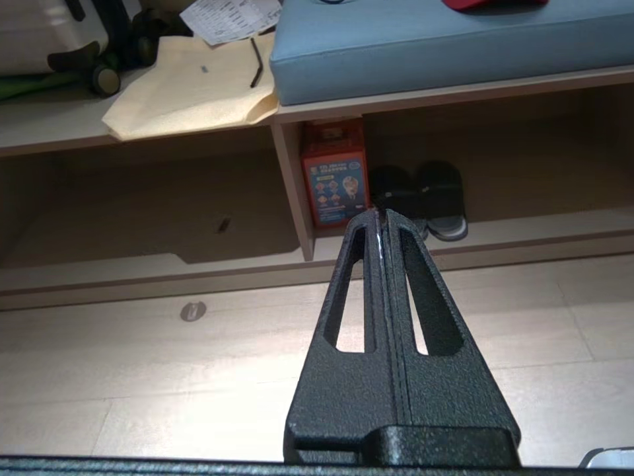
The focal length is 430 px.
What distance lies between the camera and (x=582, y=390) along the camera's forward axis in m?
0.725

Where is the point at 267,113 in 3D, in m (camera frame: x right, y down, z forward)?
(-0.080, -0.207, 0.720)

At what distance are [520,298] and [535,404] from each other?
23.3 cm

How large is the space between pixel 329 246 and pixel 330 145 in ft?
0.733

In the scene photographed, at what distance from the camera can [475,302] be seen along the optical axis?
89.3 centimetres

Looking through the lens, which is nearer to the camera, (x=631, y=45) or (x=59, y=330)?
(x=631, y=45)

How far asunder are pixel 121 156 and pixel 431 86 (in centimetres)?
100.8

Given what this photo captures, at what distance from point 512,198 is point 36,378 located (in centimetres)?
112.6

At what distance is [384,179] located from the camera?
106.9cm

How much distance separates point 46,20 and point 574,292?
112.4cm

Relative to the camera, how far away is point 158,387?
86.8 cm

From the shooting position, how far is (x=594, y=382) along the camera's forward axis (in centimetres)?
73.1

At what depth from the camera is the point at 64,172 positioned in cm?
134.6

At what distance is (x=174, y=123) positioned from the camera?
0.717 m

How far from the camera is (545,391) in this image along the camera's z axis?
2.409 feet

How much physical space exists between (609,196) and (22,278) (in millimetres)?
1399

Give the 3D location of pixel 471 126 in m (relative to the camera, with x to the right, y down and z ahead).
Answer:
(0.452, -0.326, 1.229)

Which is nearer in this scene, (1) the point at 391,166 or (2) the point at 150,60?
(2) the point at 150,60

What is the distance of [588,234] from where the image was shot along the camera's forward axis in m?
0.886

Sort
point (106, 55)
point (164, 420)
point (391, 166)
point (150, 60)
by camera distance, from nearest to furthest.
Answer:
point (164, 420)
point (106, 55)
point (150, 60)
point (391, 166)

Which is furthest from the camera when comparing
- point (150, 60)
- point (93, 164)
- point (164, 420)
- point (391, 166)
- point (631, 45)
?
point (93, 164)

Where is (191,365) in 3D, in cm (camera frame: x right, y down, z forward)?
(-25.6, 26.0, 89.2)
